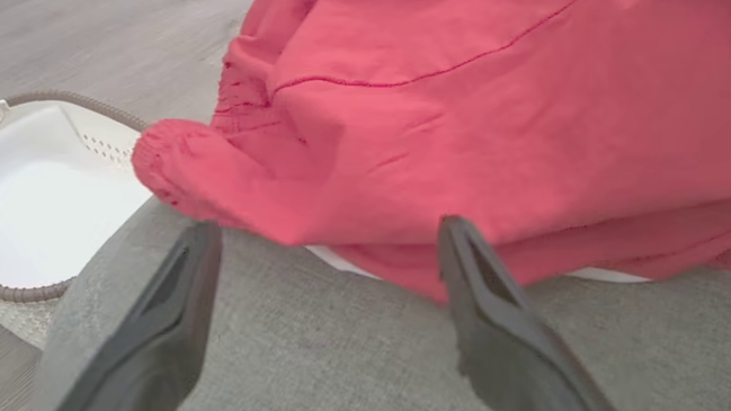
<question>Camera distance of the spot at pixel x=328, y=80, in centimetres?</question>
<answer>around 20.5 centimetres</answer>
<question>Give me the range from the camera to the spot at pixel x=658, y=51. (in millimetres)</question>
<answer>around 154 millimetres</answer>
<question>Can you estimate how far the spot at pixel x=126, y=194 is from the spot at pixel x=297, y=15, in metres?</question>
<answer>around 0.430 metres</answer>
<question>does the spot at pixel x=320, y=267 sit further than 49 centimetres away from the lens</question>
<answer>no</answer>
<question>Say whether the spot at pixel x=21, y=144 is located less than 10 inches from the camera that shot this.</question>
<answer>no</answer>
